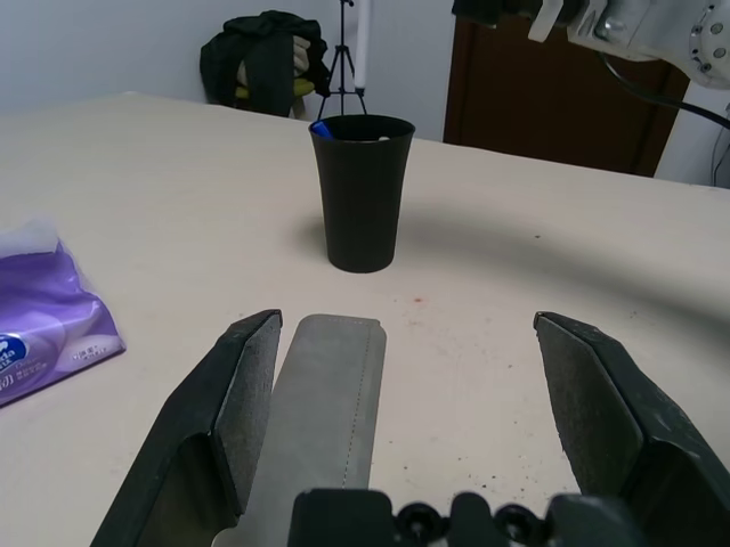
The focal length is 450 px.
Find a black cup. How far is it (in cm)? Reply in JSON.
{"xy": [361, 164], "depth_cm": 32.1}
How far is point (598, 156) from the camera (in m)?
1.99
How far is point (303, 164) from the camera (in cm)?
61.5
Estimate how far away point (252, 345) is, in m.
0.10
